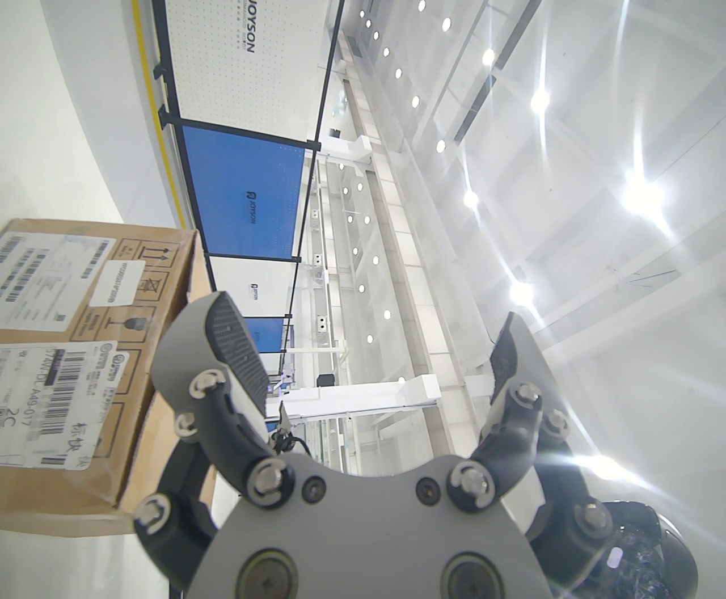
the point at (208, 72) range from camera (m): 1.71
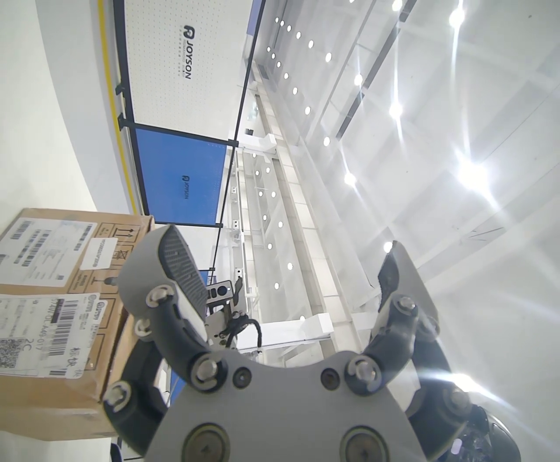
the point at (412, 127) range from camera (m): 4.43
